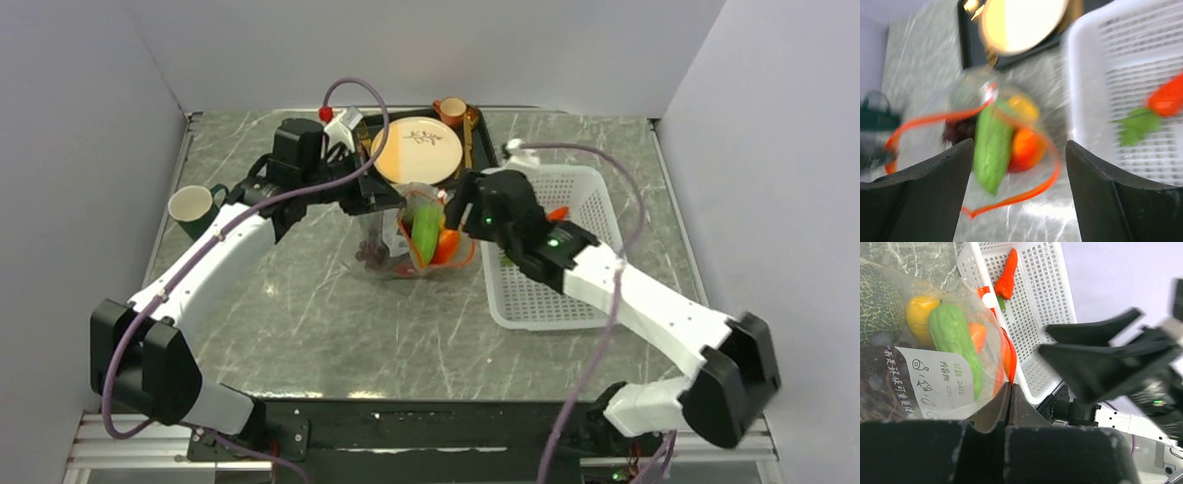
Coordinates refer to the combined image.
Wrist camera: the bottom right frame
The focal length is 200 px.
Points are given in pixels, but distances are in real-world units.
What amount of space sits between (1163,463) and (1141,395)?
80.2cm

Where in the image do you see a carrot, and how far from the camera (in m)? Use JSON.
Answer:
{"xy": [1007, 279], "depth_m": 0.423}

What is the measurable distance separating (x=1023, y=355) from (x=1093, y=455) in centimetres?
49.2

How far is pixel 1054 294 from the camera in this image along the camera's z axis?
512 millimetres

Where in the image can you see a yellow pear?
(919,315)

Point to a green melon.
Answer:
[875,299]

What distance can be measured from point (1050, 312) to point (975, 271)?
0.281 meters

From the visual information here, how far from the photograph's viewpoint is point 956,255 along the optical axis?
0.372 metres

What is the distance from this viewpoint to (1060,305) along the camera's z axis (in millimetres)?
522

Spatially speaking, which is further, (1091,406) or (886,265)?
(886,265)

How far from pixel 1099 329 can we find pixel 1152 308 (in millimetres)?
491

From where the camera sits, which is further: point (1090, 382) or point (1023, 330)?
point (1023, 330)

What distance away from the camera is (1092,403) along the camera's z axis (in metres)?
0.201

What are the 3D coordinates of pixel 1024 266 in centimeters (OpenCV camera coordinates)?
(1.0, -25.1, 50.3)

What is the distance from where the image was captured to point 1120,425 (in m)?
0.492

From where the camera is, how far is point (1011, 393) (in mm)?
120

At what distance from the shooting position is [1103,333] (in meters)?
0.251

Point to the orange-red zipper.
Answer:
(1007, 355)

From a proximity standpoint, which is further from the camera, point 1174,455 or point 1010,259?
point 1174,455

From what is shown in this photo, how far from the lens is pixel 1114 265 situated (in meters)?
0.612

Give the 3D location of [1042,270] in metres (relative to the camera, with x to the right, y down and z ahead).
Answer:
(0.055, -0.232, 0.485)
